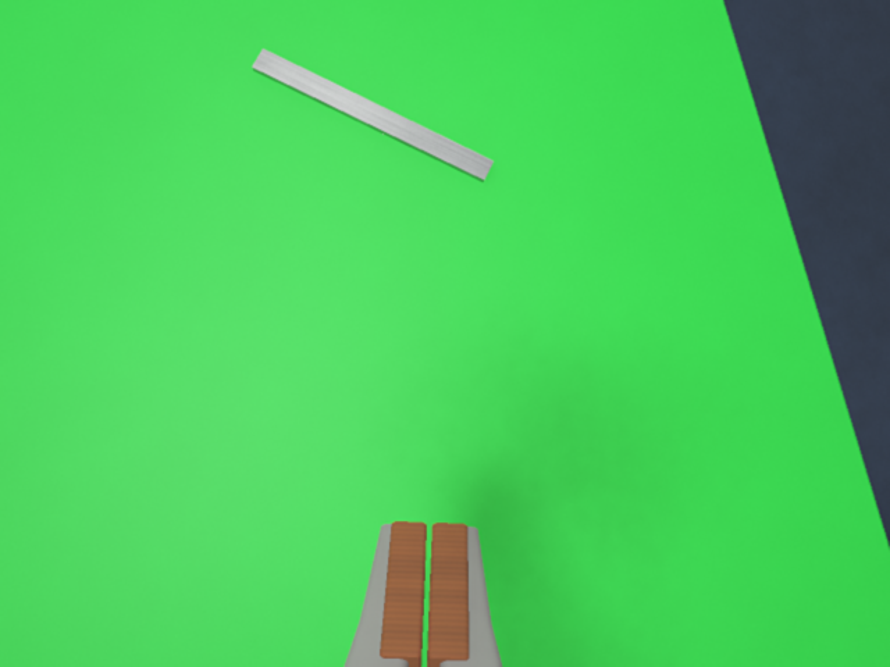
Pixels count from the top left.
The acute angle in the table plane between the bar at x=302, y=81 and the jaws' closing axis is 23 degrees.
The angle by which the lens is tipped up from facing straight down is 11 degrees.
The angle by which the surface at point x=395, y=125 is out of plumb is 89 degrees.
